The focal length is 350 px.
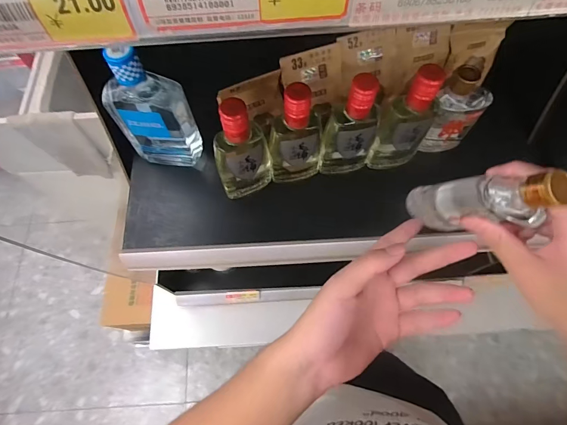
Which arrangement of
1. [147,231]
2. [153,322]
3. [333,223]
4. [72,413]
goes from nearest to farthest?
1. [147,231]
2. [333,223]
3. [153,322]
4. [72,413]

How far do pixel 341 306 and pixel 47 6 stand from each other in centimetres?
25.0

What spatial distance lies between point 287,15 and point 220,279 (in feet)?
2.124

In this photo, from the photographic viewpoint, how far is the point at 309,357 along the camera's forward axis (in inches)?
11.36

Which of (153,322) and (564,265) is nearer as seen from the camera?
(564,265)

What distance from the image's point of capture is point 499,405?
147.2 cm

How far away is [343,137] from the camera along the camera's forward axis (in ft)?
1.280

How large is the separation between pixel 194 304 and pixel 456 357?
4.224 ft

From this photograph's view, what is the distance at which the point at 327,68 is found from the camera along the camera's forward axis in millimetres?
378

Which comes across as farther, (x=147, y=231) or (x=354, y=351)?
(x=147, y=231)

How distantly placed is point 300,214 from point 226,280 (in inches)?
9.65

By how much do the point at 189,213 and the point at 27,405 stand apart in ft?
5.113

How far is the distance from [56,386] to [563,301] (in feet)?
5.909

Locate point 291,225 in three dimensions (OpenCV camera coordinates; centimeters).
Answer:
(1.2, 2.1, 56.7)

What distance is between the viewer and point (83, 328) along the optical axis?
1.541 metres

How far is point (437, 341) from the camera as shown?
1.530 meters

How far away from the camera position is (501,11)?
12.3 cm

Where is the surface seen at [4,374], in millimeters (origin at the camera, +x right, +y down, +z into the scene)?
(-1213, 702, 1493)

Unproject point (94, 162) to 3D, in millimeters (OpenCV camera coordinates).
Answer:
(-440, -117, 791)

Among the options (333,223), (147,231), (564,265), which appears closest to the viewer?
(564,265)

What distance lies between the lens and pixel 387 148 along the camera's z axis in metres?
0.432

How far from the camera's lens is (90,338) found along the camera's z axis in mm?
1531
